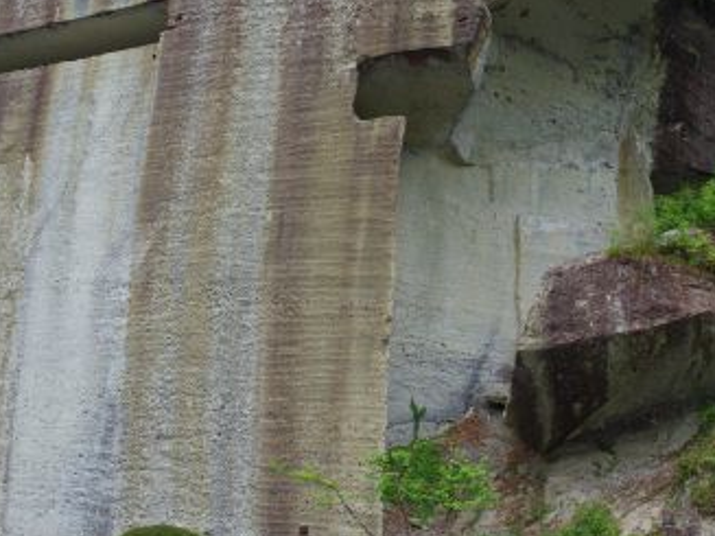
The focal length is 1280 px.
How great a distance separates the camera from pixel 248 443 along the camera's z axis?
19.5 m

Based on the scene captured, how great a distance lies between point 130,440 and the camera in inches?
808

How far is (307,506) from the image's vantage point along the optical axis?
18808 millimetres

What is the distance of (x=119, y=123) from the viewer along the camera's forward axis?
22.7m

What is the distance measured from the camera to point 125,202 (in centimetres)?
2209

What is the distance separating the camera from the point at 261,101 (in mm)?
21196

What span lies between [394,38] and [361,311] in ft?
14.9

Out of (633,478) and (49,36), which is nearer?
(633,478)

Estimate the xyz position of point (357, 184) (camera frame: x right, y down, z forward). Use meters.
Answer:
(0.00, -1.30, 19.94)

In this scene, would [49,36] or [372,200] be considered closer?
[372,200]

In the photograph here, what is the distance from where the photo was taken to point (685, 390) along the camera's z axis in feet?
68.1

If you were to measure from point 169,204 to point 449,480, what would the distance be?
22.8 feet

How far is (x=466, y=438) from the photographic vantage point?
70.6ft

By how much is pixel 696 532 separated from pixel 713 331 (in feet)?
11.0

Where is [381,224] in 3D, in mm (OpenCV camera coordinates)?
(368, -674, 19572)

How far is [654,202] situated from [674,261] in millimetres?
4346

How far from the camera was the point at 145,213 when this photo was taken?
21779 mm

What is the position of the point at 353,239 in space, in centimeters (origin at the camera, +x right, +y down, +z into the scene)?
(-6, -44, 1967)

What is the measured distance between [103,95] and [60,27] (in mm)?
2052

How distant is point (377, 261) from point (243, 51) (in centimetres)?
480

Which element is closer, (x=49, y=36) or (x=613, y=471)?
(x=613, y=471)
